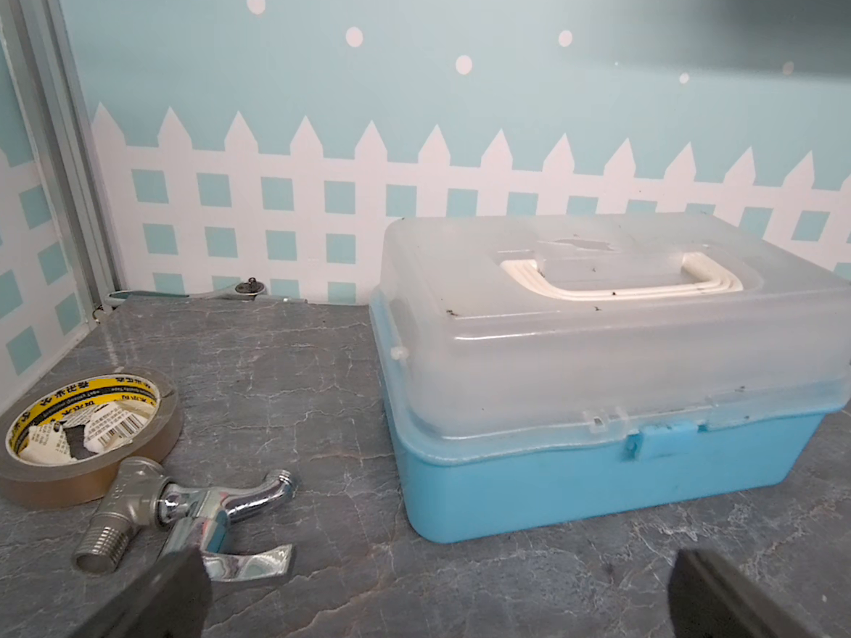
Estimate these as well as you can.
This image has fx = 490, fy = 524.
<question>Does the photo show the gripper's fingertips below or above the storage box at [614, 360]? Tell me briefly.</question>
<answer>The gripper's fingertips appear below the storage box at [614, 360] in the photo.</answer>
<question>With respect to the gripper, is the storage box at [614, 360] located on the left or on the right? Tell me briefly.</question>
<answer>Measured against the claw, the storage box lies right.</answer>
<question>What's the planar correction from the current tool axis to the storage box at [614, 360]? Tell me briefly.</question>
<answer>Shift 8.7 centimetres right and 3.7 centimetres down.</answer>
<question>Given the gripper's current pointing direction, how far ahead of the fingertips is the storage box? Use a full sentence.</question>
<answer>To be level with the storage box, the gripper must still advance 13.2 centimetres.</answer>
